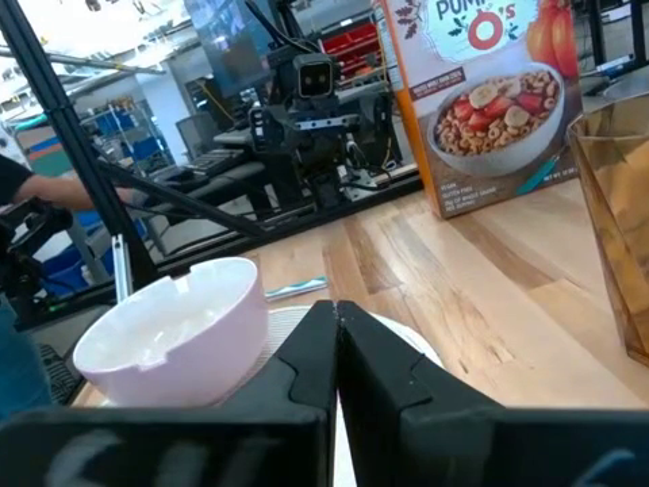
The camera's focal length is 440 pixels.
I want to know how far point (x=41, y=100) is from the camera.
66.9 centimetres

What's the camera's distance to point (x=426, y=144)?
58.9 centimetres

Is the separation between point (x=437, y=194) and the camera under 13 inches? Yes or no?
no

